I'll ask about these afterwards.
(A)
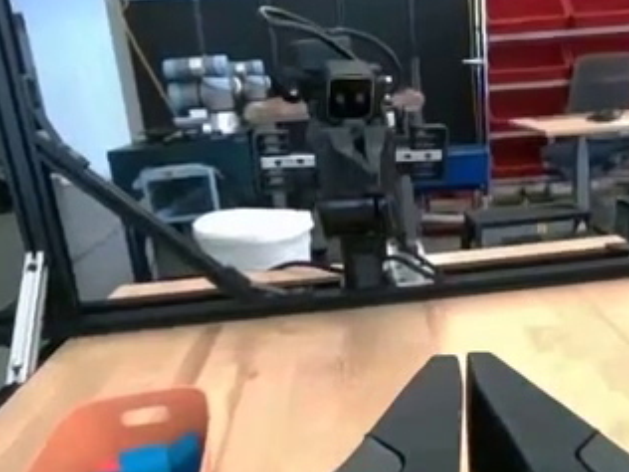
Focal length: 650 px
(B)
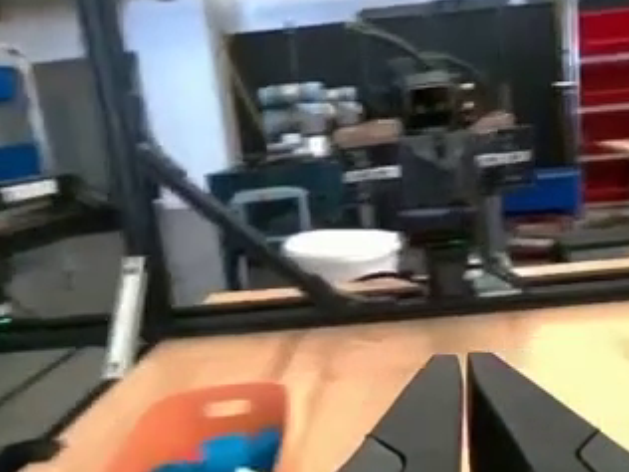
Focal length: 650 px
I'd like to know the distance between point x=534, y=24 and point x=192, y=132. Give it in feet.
8.0
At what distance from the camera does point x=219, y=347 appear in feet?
2.5
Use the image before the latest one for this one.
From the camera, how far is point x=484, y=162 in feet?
11.2
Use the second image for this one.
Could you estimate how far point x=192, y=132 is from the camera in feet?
15.8
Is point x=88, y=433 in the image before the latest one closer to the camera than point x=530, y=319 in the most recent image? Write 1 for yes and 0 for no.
1
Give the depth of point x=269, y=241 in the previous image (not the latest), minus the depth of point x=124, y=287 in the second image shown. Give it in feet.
4.2
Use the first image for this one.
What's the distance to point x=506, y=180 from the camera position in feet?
12.7
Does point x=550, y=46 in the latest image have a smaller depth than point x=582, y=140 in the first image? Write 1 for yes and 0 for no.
0
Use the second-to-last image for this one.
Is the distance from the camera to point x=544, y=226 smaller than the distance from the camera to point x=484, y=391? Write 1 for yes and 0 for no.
0
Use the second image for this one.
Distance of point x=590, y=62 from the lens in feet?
12.1
